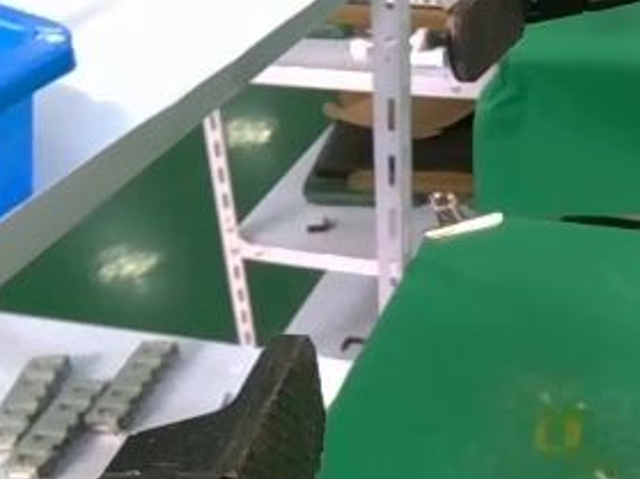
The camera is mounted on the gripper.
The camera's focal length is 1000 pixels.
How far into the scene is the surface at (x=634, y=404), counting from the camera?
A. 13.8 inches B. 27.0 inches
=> B
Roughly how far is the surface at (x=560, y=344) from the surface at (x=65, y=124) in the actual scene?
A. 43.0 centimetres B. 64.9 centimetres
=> A
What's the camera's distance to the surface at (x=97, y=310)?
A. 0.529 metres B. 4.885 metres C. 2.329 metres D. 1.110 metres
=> C
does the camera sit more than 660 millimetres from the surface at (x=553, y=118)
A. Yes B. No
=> A
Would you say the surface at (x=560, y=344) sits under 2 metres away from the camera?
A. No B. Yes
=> B
